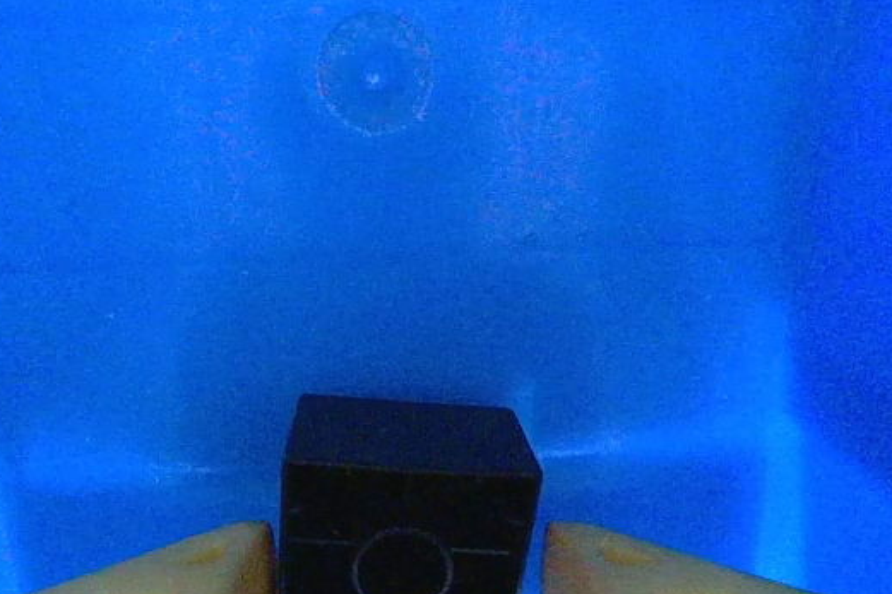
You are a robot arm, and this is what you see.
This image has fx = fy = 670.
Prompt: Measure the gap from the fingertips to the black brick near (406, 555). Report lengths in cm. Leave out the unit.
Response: 0.6

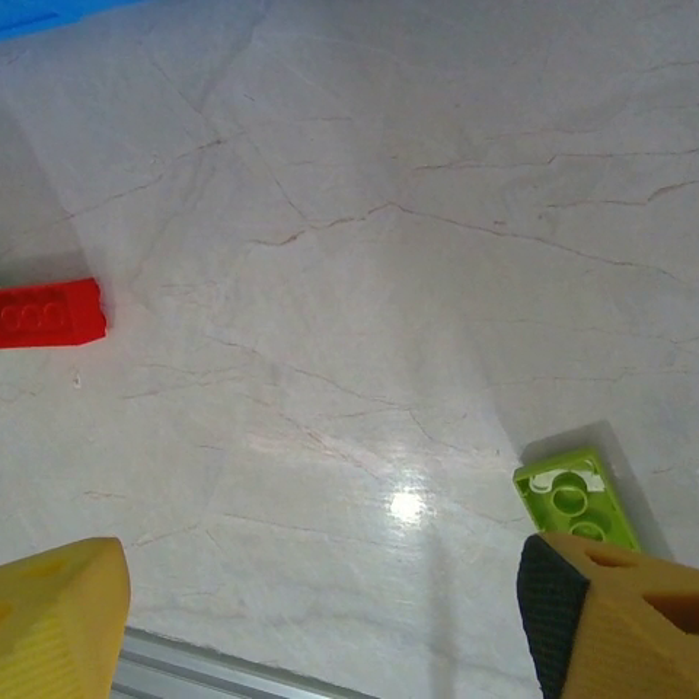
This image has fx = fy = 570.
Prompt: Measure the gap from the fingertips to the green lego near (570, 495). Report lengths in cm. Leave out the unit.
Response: 16.1

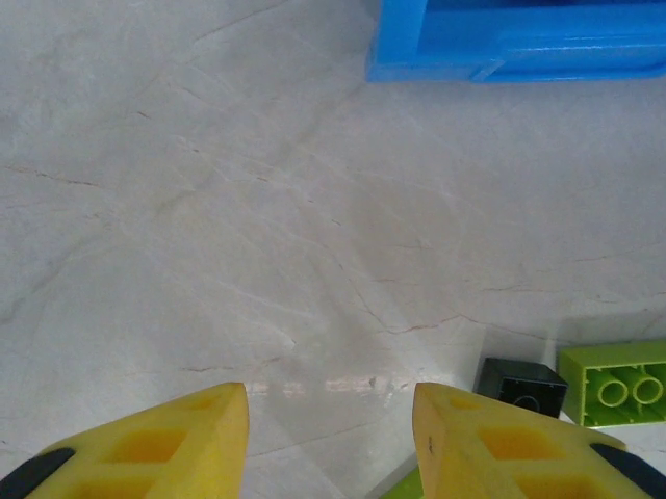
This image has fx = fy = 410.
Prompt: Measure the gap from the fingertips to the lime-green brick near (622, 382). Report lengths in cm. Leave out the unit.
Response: 17.0

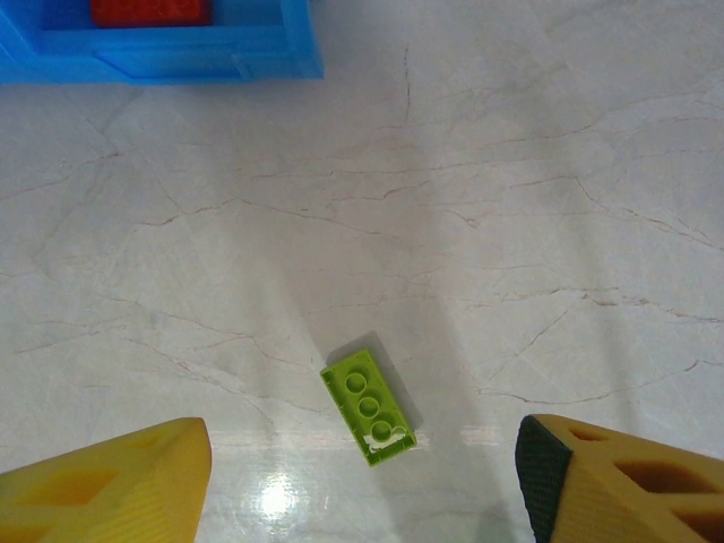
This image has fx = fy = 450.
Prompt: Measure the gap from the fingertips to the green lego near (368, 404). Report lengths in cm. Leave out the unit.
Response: 17.7

